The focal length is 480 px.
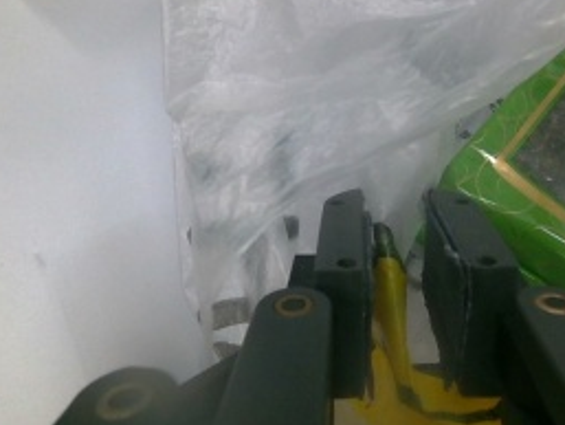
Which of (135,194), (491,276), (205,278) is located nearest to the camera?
(491,276)

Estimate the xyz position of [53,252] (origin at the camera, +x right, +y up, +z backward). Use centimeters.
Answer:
(-6.8, -1.2, -15.6)

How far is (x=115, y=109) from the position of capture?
17.8 centimetres

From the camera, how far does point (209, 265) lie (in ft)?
0.444

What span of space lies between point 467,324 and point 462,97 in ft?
0.345

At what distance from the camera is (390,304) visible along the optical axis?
0.092 meters

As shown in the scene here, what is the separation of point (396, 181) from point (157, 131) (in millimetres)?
86

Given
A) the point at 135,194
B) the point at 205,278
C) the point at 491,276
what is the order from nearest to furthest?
the point at 491,276 → the point at 205,278 → the point at 135,194

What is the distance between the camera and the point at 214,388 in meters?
0.065

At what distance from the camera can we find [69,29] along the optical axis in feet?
0.660

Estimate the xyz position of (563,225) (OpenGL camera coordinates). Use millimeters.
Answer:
(75, -4, -118)

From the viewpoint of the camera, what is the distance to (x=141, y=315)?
14.1 centimetres

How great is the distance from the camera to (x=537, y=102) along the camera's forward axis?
0.448 ft

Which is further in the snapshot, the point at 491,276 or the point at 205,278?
the point at 205,278

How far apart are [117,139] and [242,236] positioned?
0.211 feet

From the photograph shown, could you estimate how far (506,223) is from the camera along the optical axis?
4.43 inches

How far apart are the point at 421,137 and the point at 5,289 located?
13.2 centimetres

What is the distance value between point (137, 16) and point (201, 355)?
0.140 m

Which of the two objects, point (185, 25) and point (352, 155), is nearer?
point (352, 155)

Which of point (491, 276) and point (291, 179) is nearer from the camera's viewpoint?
point (491, 276)

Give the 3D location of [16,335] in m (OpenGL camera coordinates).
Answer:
(-0.073, -0.034, -0.146)

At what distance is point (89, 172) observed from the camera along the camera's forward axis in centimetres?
16.7

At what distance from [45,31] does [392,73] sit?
0.457 feet
